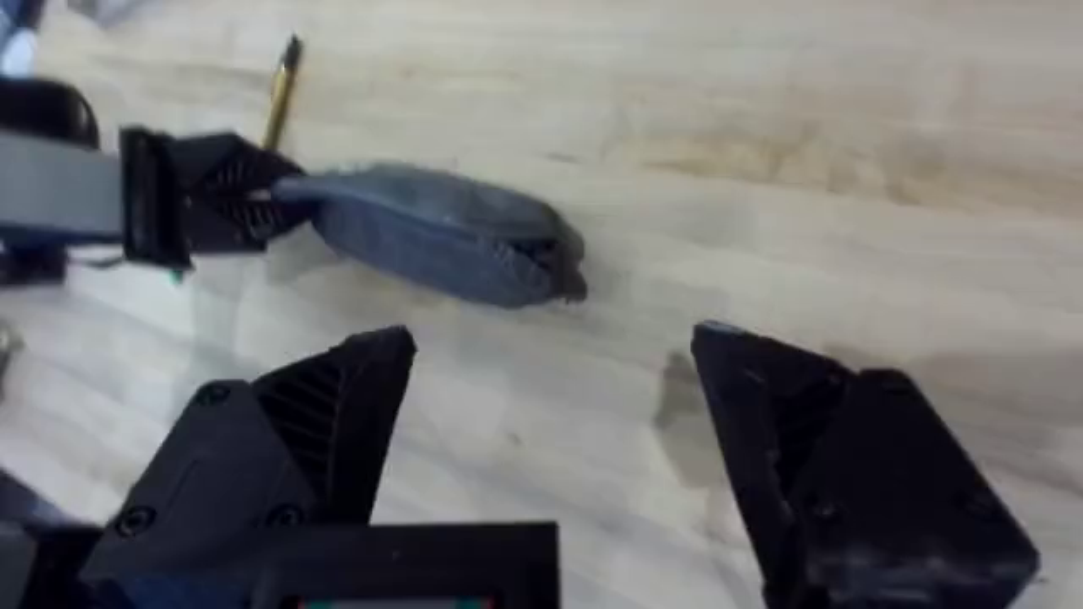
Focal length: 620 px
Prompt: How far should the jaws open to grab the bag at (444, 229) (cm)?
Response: 8.3 centimeters wide.

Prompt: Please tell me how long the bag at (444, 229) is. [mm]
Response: About 225 millimeters.

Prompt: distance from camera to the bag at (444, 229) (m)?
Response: 0.390 meters from the camera.

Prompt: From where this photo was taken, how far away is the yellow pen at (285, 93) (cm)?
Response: Estimated at 59.0 centimeters.

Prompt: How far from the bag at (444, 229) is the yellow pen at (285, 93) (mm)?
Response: Around 312 millimeters, point to point.

